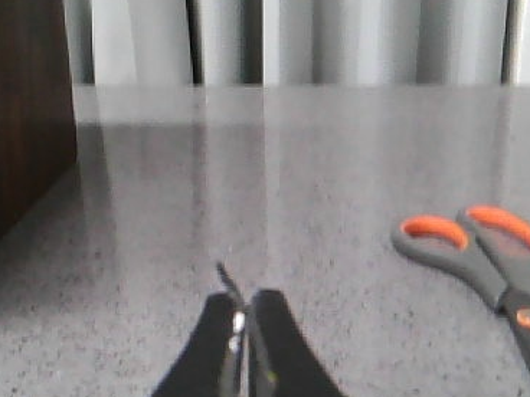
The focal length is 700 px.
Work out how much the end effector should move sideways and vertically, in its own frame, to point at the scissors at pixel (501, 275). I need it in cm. 12.4 cm right, then 10.7 cm down
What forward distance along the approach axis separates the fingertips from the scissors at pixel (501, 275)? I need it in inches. 7.9 in
